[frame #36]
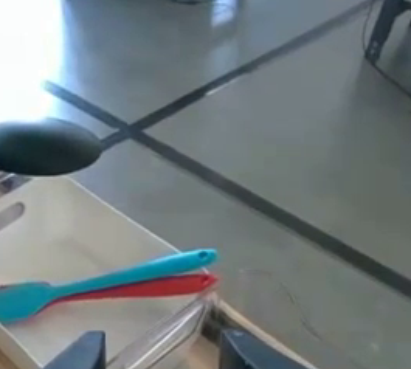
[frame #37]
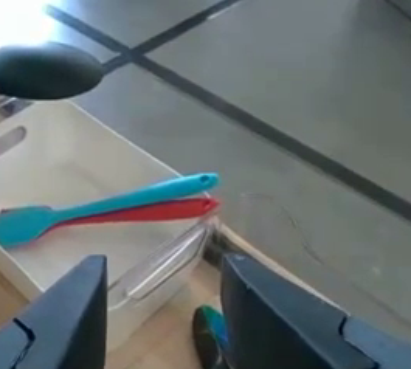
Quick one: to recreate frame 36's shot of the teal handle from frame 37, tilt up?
yes
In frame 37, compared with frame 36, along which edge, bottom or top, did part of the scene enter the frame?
bottom
